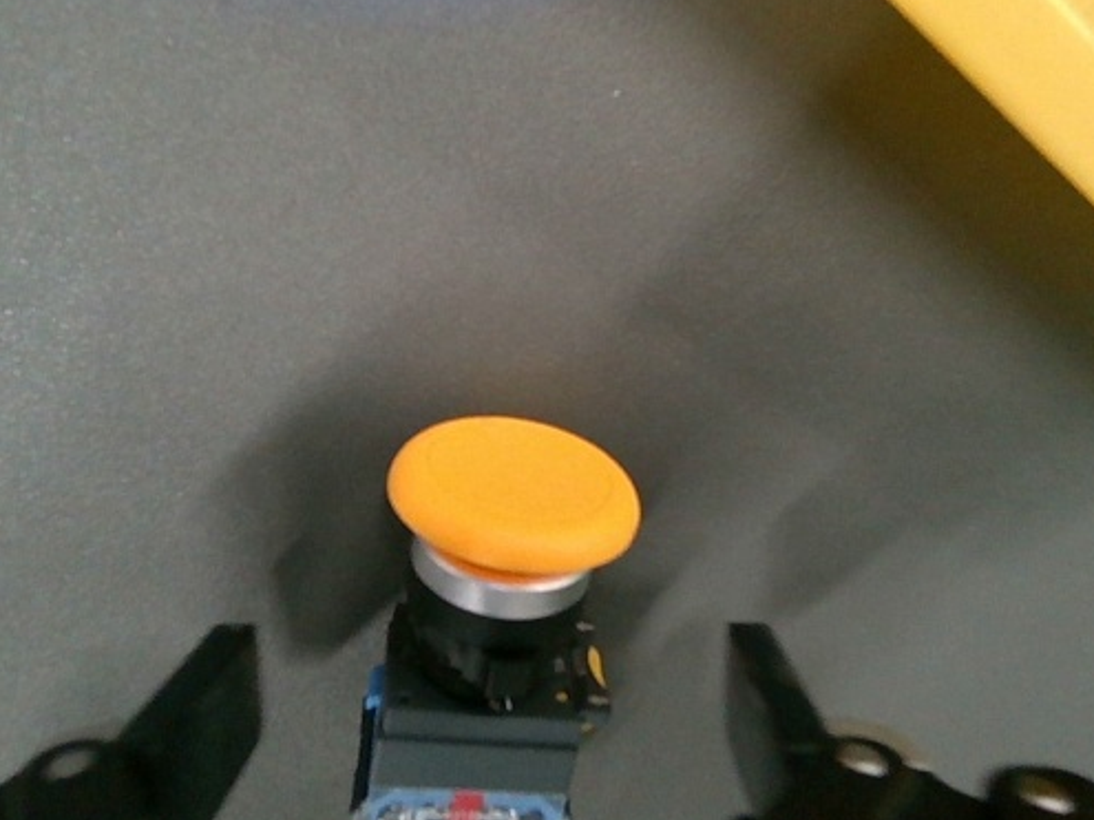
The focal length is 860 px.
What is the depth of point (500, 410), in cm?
15.1
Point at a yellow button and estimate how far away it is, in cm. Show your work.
Pixel: (509, 496)
Opposite edges: (389, 475), (639, 517)
Span in pixels = √((639 - 389)² + (517 - 475)²) = 254 px
True span ≈ 4.0 cm
Distance from the camera = focal length · true span / span in pixels = 860 · 4.0 / 254 = 13.5 cm
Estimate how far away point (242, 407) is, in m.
0.14
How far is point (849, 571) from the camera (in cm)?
17.1
